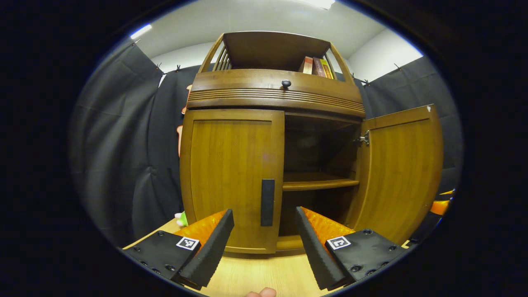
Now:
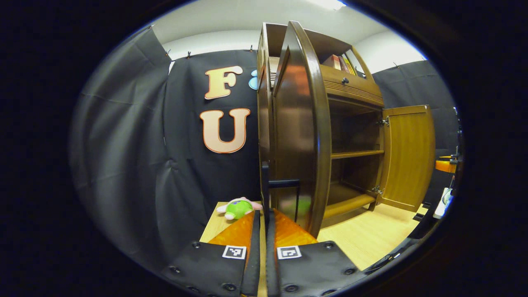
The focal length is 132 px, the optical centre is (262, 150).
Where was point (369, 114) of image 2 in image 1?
[347, 130]
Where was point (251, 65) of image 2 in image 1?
hidden
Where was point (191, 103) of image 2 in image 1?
[172, 117]
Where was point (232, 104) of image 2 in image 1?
hidden
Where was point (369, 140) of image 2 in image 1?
[345, 165]
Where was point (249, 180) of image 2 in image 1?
hidden
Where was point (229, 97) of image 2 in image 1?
hidden
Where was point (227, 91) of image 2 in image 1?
hidden
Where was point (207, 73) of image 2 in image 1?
[187, 88]
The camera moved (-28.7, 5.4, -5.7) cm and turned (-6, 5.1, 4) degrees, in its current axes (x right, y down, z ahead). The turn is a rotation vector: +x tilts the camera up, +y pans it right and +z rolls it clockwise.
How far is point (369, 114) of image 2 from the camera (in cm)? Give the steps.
In image 1: (347, 130)
Lens distortion: too large to triangulate
Depth ≈ 50.7 cm
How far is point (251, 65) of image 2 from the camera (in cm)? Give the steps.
In image 1: hidden, so can't triangulate
Depth ≈ 80.5 cm
